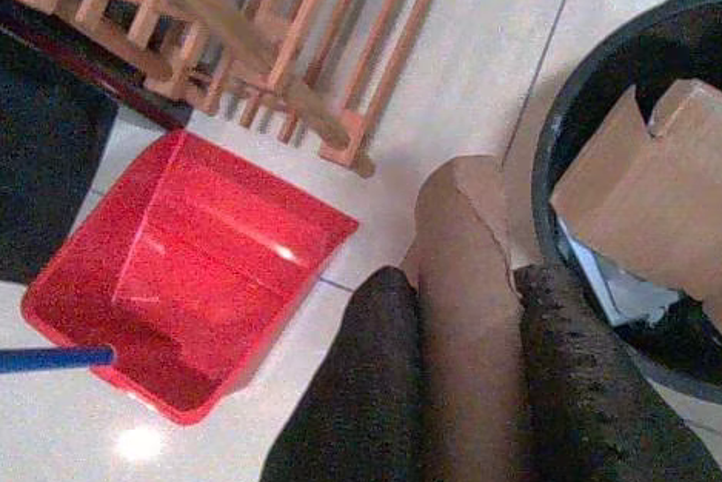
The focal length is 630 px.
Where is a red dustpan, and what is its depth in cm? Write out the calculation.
Pixel: (193, 274)
Edges: (96, 204), (278, 334)
Size in pixels = √((278 - 96)² + (334 - 204)²) = 224 px
Actual size ≈ 24.9 cm
Distance from the camera = focal length × actual size / size in pixels = 630 × 24.9 / 224 = 70.0 cm
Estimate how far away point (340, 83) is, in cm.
69.0
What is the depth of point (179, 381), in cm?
62.3
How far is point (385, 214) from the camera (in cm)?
68.1
